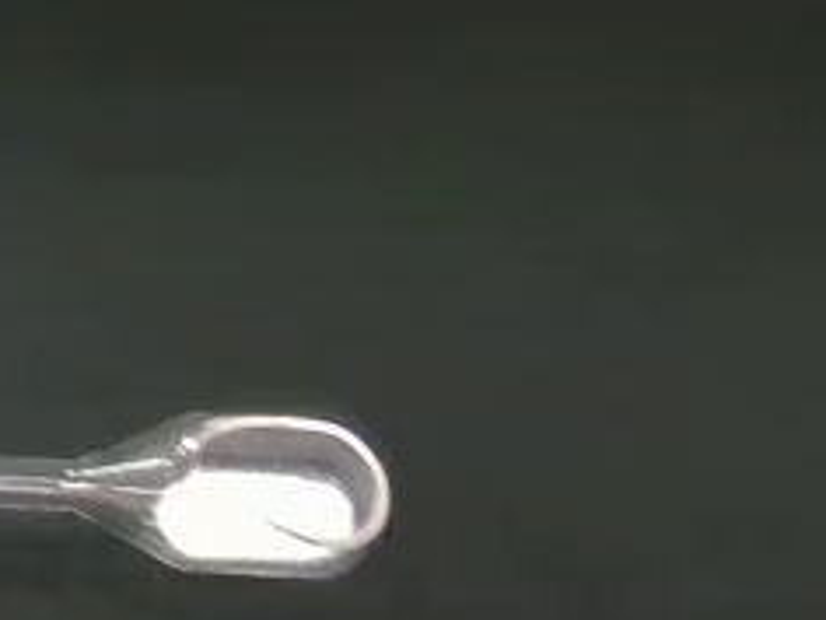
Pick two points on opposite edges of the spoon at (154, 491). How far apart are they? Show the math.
True size: about 3.1 cm
Edges: (154, 429), (154, 558)
Apparent size = 558 - 429 = 129 px
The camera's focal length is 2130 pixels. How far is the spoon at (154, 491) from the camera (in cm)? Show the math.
Distance = focal length * true size / apparent size = 2130 * 3.1 / 129 = 51.2 cm
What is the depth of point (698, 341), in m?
0.543
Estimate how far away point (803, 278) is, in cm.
55.9
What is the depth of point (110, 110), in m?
0.580
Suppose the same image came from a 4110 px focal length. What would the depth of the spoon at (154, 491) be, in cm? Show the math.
Distance = focal length * true size / apparent size = 4110 * 3.1 / 129 = 98.8 cm
